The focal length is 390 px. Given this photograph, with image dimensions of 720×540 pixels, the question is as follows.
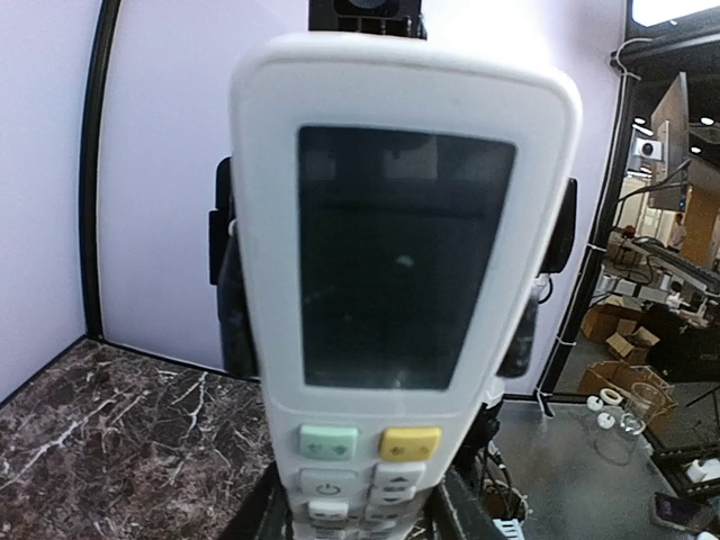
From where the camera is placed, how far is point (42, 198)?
0.539 meters

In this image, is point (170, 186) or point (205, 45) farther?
point (170, 186)

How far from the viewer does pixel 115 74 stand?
1.968 ft

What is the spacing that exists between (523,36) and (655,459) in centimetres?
86.0

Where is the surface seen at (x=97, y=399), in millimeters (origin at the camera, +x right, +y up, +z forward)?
(-430, -218, 534)

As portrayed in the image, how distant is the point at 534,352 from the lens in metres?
0.735

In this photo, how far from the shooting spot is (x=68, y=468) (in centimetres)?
38.7

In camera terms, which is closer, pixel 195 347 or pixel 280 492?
pixel 280 492

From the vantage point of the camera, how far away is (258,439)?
1.803ft

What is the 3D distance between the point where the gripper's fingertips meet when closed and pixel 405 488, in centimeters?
2.4

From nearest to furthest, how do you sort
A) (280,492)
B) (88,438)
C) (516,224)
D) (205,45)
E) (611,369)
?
(516,224) → (280,492) → (88,438) → (205,45) → (611,369)

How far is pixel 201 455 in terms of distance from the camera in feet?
1.616

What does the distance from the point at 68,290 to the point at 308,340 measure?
0.843 m

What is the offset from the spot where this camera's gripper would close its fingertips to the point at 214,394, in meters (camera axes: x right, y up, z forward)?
(-0.244, -0.163, 0.540)

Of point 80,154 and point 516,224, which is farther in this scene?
point 80,154

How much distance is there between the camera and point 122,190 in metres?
0.674

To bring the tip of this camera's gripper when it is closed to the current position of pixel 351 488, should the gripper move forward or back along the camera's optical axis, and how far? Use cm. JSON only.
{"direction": "back", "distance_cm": 1.9}

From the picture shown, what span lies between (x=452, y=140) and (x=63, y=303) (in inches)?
33.75

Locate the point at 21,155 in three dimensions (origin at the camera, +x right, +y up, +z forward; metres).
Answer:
(-0.550, 0.194, 0.462)

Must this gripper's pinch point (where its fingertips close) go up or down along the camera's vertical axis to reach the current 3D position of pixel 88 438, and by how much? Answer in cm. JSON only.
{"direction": "down", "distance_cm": 19.7}

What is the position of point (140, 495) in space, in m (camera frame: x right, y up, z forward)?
(-0.273, -0.291, 0.392)

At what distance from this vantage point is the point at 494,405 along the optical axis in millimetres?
473

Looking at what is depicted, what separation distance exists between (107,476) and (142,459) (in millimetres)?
60

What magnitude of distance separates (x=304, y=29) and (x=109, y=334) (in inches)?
30.27

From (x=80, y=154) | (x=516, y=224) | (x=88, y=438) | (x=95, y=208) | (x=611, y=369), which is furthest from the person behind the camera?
(x=611, y=369)

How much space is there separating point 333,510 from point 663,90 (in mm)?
834

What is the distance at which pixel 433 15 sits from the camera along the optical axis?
54.9 cm
